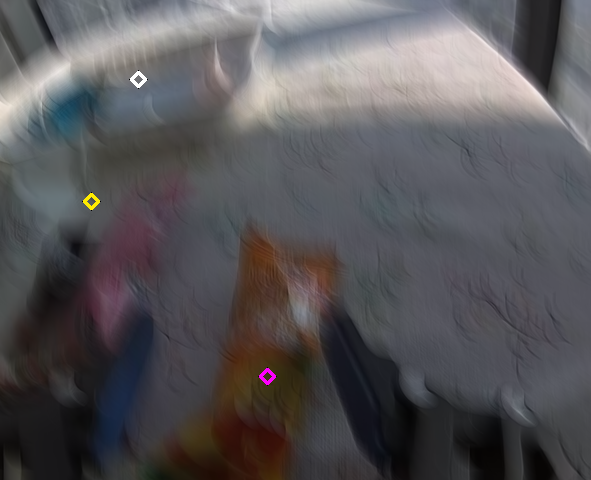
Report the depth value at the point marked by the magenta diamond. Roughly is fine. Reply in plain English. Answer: That's 4 in.
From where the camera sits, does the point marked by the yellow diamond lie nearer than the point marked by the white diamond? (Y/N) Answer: Y
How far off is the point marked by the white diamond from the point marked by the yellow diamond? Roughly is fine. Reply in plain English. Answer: Estimated: 8 in.
